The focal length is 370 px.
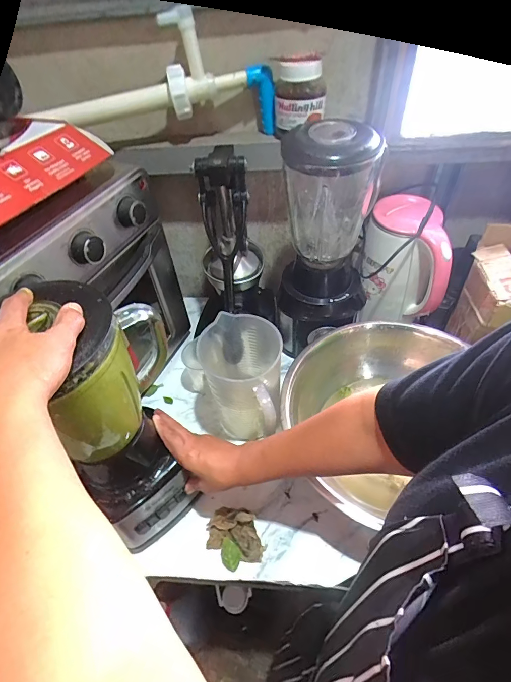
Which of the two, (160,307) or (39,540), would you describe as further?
(160,307)

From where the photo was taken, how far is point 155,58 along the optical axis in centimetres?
57.9

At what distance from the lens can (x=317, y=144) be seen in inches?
19.28

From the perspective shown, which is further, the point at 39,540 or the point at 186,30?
the point at 186,30

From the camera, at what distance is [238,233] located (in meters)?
0.65

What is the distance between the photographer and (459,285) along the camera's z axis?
703 mm

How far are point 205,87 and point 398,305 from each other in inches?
20.34

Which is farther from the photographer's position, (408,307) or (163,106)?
(408,307)

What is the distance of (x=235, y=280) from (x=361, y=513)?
1.408 feet

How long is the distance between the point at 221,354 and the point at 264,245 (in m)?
0.31

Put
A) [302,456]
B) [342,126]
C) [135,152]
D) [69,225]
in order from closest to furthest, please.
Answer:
[302,456] → [69,225] → [342,126] → [135,152]

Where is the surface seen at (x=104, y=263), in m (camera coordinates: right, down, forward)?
(-0.206, -0.106, 0.500)

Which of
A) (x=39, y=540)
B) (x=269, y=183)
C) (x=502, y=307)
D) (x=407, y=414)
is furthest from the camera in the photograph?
(x=269, y=183)

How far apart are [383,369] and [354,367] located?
2.10 inches

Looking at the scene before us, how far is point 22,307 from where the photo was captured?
0.32m

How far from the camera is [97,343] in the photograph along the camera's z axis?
0.34 m

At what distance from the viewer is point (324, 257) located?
62.3 centimetres

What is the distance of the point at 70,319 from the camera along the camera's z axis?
1.032ft

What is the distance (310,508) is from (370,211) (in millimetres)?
511

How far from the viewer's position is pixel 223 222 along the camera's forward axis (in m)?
0.63

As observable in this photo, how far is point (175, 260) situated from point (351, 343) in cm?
47.7

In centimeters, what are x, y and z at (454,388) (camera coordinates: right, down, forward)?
(16.2, 3.9, 29.9)

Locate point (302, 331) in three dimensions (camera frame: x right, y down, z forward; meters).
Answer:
(0.096, -0.020, 0.751)
